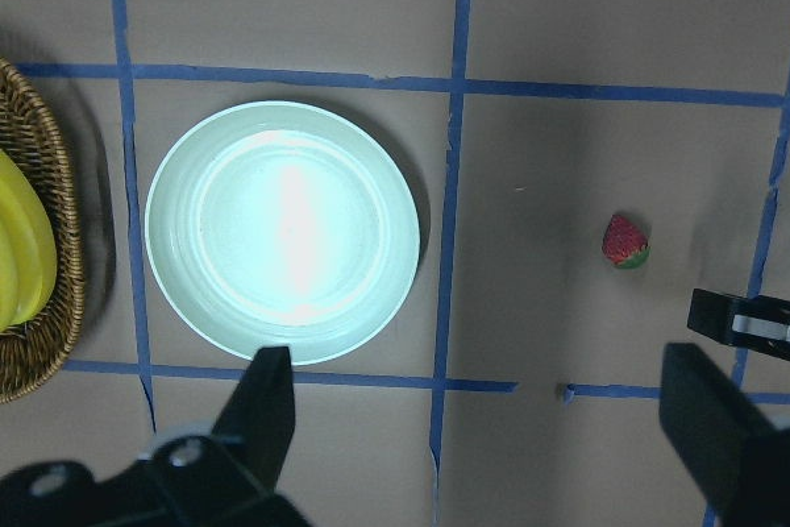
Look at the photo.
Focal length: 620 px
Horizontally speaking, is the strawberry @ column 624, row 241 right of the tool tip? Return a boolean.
True
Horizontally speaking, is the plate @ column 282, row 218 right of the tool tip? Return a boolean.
False
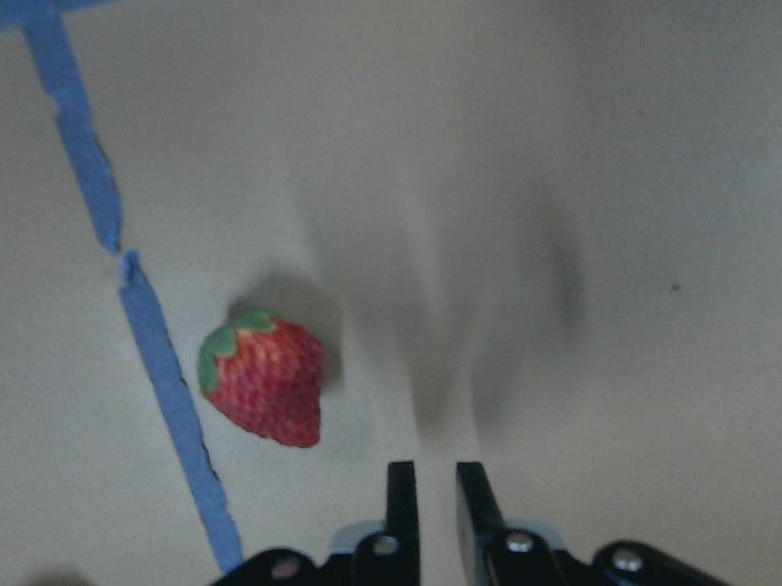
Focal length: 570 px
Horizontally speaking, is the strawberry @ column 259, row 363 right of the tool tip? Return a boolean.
False
